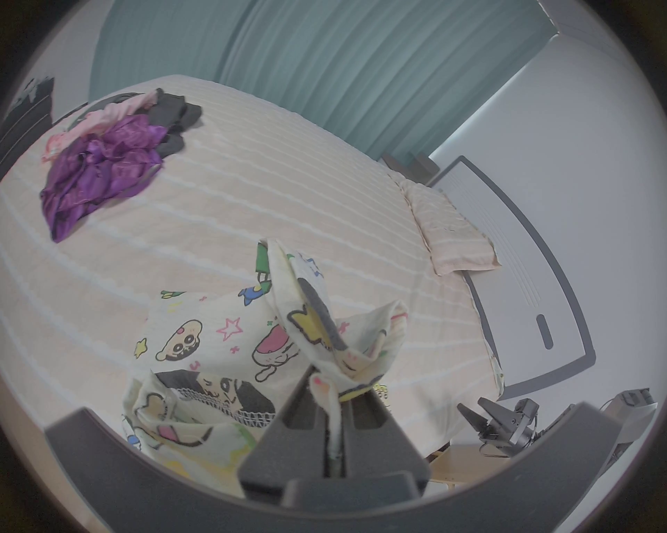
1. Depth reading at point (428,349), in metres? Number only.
0.393
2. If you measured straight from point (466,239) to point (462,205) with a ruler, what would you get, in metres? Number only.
0.435
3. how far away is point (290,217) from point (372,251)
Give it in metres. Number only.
0.226
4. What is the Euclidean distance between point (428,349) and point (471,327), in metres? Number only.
0.406
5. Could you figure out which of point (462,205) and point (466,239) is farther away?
point (462,205)
